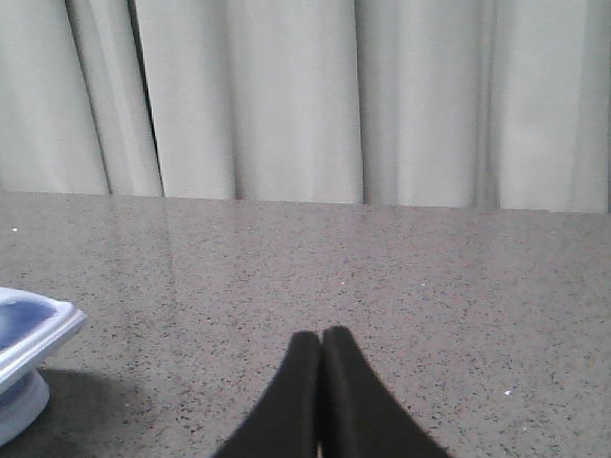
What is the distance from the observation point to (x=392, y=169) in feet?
2.21

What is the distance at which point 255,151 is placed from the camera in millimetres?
700

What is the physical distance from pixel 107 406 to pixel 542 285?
14.53 inches

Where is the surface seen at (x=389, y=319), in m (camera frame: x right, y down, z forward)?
(0.069, 0.074, 0.438)

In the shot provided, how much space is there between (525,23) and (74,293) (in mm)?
531

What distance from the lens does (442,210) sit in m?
0.65

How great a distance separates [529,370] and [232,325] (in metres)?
0.22

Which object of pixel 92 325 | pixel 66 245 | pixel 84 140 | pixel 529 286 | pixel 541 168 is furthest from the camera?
pixel 84 140

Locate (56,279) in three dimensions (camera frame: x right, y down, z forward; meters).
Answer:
(-0.233, 0.047, 0.516)

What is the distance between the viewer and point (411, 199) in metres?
0.67

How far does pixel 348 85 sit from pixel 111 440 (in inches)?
17.89

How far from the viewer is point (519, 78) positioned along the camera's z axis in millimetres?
598

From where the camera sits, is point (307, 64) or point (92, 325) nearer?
point (92, 325)

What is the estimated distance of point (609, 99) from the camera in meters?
0.59

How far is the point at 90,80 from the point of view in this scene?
27.09 inches

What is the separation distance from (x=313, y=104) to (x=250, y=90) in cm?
8.9

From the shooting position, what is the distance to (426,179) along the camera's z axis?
65.6 cm

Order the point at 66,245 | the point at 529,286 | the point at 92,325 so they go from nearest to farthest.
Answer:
the point at 92,325 → the point at 529,286 → the point at 66,245

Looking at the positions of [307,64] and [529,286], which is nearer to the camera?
[529,286]

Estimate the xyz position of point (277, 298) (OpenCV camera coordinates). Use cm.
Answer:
(-2.4, 6.1, 47.3)

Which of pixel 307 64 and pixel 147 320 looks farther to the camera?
pixel 307 64

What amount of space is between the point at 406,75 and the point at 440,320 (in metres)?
0.31

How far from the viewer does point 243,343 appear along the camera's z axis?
0.41 m
